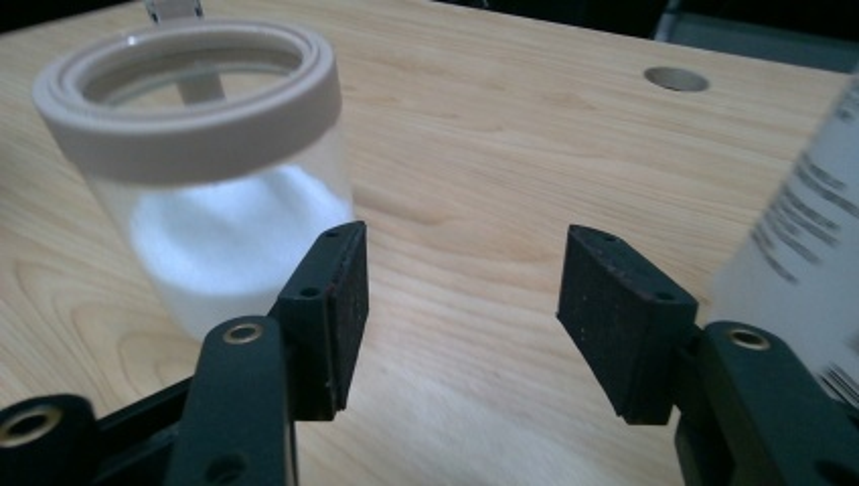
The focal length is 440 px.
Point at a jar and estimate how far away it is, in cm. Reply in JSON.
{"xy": [213, 173], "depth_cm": 10.8}
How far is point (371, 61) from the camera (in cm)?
36.4
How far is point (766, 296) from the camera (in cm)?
12.3
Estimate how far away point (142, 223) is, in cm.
12.1
